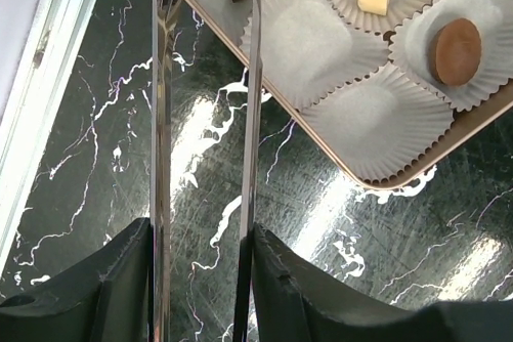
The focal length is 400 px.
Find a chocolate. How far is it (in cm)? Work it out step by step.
Location: (455, 49)
Endpoints: (455, 19), (455, 85)
Size in pixels = 85 − 19 = 66 px
True size ≈ 3.6 cm
Depth = focal length × true size ÷ size in pixels = 400 × 3.6 ÷ 66 = 21.8 cm
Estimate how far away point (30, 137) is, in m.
0.302
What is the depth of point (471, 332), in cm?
3.3
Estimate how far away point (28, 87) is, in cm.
29.1
